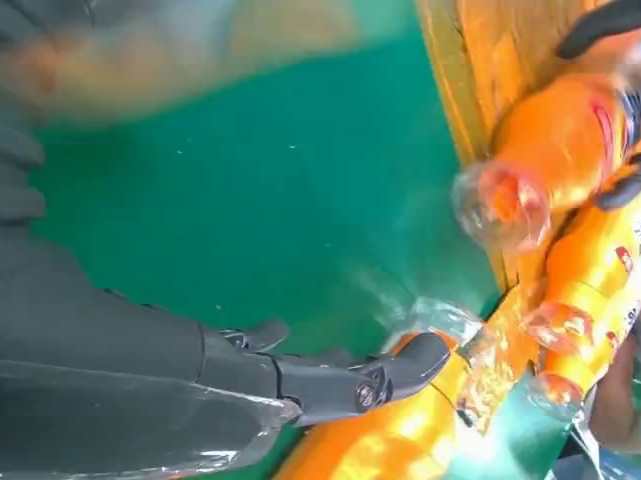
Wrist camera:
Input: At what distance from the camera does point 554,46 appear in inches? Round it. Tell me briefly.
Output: It's 14 inches away.
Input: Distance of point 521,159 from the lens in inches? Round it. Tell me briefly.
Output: 12 inches from the camera.
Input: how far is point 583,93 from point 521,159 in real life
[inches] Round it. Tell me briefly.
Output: That's roughly 3 inches.
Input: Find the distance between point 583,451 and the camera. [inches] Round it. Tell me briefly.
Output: Its depth is about 27 inches.
